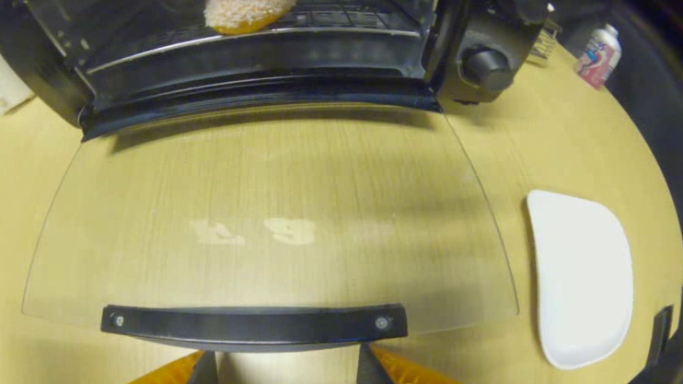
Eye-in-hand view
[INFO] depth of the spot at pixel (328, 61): 19.4 centimeters
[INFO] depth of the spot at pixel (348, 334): 10.7 centimeters
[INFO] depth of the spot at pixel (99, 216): 15.9 centimeters
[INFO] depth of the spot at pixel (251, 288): 15.3 centimeters
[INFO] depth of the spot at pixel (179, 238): 16.1 centimeters
